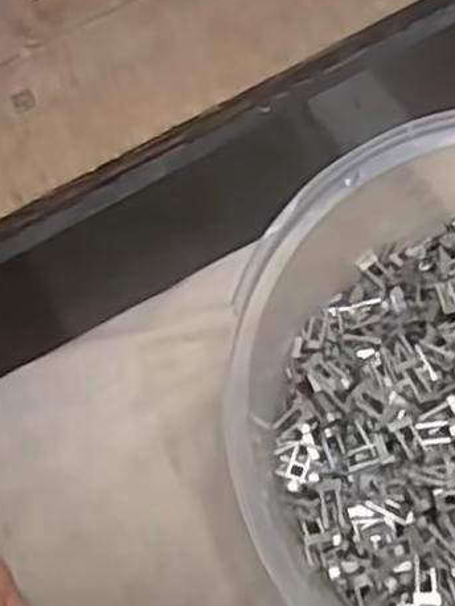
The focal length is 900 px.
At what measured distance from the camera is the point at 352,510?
21.3 cm

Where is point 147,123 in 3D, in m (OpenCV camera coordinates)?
(-0.025, -0.056, 0.276)

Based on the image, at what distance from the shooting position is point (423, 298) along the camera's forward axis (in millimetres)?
238

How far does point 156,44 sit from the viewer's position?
285 mm

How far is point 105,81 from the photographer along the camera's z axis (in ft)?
0.935

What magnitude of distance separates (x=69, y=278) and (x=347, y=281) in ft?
0.452

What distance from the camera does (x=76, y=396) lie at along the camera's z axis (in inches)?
10.94

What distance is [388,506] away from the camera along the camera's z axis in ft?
0.694

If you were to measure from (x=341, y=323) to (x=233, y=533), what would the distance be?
0.219 feet

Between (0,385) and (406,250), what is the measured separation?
13.2 cm

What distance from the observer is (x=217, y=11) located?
28.7 cm

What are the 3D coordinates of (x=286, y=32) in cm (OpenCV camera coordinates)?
(1.9, -8.8, 28.3)

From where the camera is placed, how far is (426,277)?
0.242 meters

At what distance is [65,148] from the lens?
274 mm

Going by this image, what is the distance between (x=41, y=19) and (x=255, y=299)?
0.142 metres

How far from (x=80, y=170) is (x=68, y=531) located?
10.3cm

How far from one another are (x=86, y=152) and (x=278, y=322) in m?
0.083

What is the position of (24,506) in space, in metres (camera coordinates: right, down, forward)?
(-0.058, 0.056, 0.270)

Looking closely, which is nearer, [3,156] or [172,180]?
[3,156]
